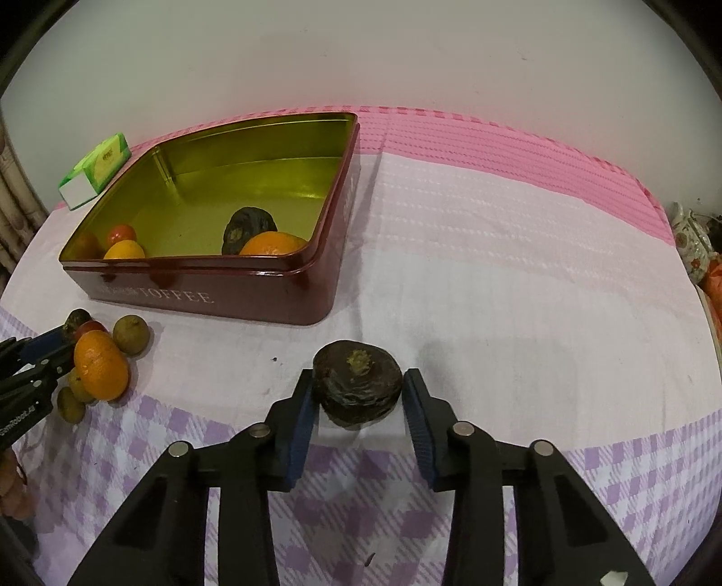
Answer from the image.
Estimate the distance between the camera and pixel column 432, row 317.
=> Somewhere near 14.3 centimetres.
What is the distance between the camera and pixel column 182, row 120?
=> It's about 33.2 centimetres away.
How far would I have to move to get from pixel column 527, row 104 to pixel column 339, row 90 in a straight line?
=> It's about 27.3 centimetres.
Need depth of pixel column 430, row 350 from the camera.
=> Depth: 13.3 centimetres.
From where the camera is, is pixel column 339, row 90 the more distant one compared to pixel column 280, row 224?
=> Yes.
Quick one: depth of pixel column 340, row 231?
=> 14.8 centimetres.
